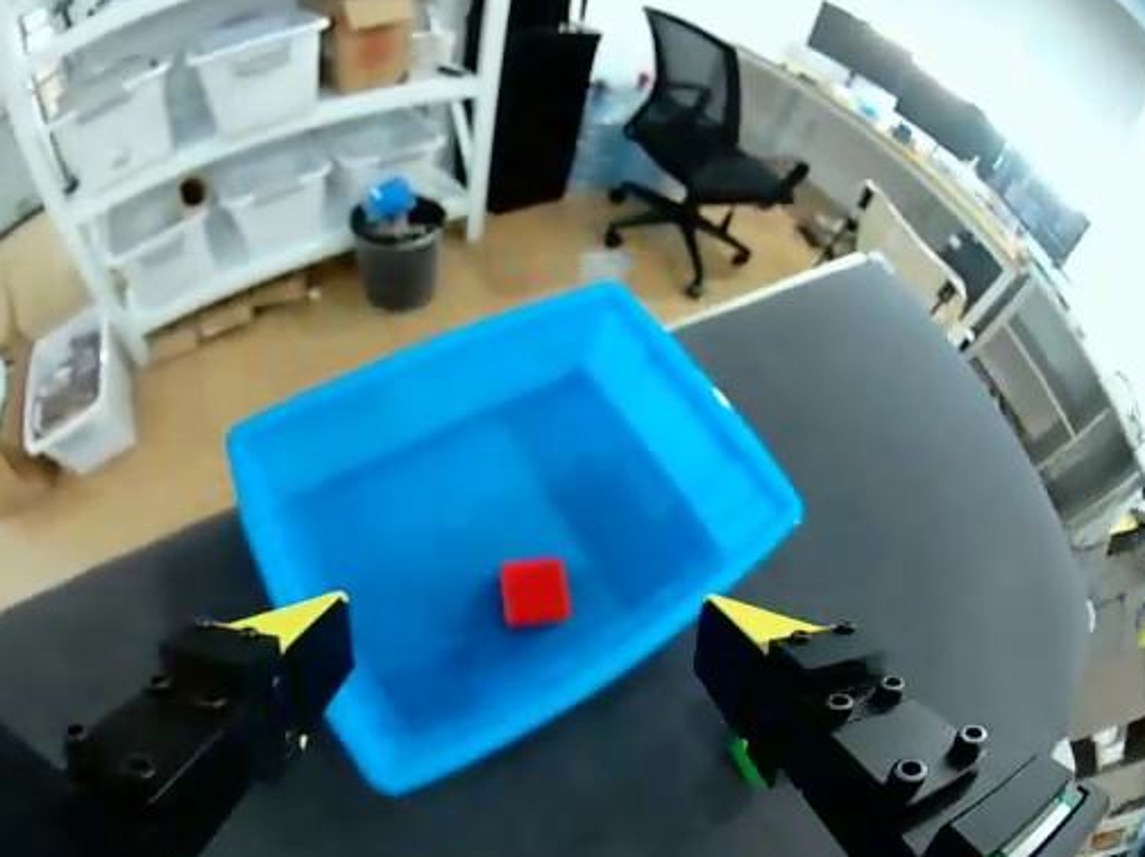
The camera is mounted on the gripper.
Question: In this image, is the red cube narrower than 6 cm?
A. No B. Yes
Answer: B

Question: What's the length of the vector from the red cube at pixel column 538, row 592 to the blue plastic box at pixel column 295, row 465?
A. 121 cm B. 14 cm C. 58 cm D. 28 cm
Answer: B

